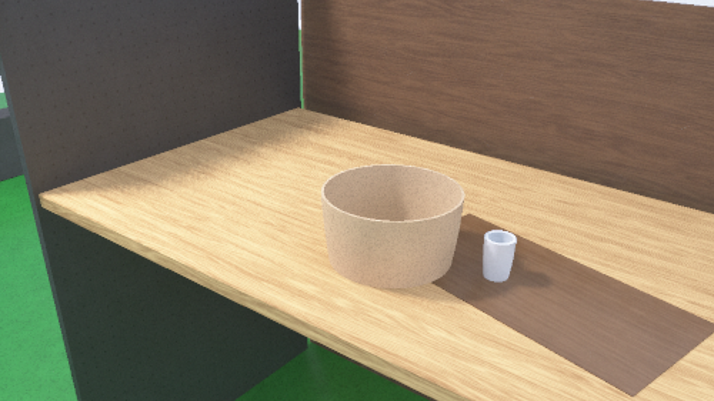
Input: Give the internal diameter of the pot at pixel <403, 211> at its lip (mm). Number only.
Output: 216
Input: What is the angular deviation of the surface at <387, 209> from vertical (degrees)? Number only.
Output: 6
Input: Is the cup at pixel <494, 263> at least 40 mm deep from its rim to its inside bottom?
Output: yes
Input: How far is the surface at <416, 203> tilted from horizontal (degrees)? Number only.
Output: 84
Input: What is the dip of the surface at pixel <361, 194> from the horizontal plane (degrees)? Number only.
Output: 85
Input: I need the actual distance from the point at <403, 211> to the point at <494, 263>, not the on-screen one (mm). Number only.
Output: 220
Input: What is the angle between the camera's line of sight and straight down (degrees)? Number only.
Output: 66
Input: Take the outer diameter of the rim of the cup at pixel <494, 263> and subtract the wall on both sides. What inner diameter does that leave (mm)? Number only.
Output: 38
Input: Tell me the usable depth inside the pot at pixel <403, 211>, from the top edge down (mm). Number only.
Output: 115
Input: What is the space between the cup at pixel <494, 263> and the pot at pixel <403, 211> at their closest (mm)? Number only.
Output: 41
